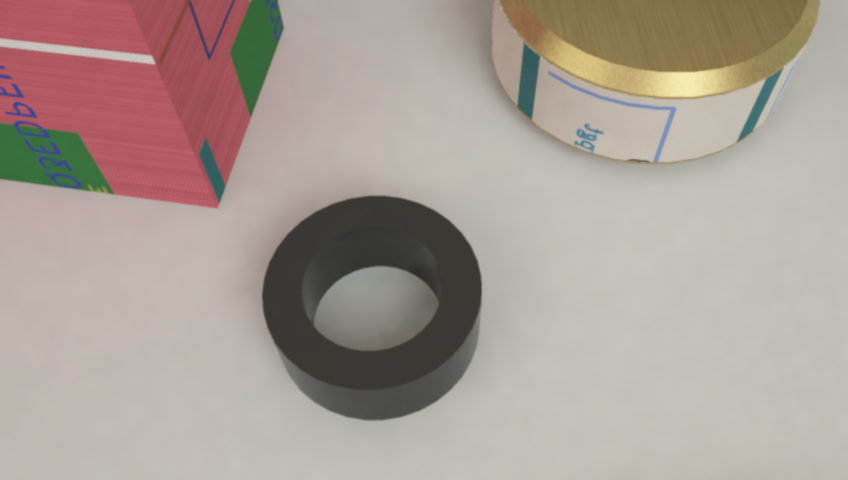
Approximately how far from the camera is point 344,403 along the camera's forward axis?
7.21 inches

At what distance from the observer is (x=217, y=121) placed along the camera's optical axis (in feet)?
0.700

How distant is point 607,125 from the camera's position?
21.2 centimetres

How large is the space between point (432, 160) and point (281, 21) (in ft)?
0.226

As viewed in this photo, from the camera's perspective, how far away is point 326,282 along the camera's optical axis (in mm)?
206

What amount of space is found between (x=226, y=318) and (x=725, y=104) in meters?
0.135

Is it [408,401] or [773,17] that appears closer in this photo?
[408,401]

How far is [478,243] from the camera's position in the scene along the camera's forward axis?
8.45 inches

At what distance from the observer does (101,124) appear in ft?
0.648

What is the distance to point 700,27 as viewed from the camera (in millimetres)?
205

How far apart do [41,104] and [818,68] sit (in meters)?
0.213

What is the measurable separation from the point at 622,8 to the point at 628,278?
0.068 meters

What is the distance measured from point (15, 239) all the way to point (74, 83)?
5.7 centimetres

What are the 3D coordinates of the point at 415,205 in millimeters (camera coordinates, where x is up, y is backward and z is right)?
(8, -199, -2)

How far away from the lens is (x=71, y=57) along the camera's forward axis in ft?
0.584

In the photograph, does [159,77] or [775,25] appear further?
[775,25]

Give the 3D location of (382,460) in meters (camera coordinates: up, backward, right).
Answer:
(-0.050, -0.185, -0.009)

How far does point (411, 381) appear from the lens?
17.5 cm

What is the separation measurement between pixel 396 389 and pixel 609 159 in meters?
0.091

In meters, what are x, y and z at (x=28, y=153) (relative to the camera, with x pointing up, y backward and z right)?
(0.023, -0.215, -0.103)
